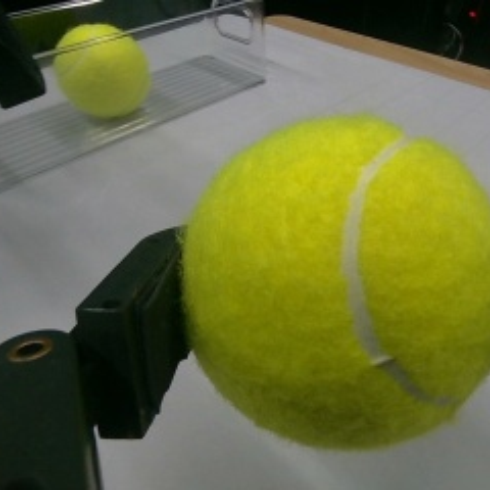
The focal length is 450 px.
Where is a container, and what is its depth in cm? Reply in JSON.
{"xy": [203, 45], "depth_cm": 33.8}
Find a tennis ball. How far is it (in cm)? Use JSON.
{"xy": [101, 68], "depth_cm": 28.9}
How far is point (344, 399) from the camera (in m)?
0.07
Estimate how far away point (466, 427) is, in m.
0.17
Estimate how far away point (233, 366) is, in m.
0.07
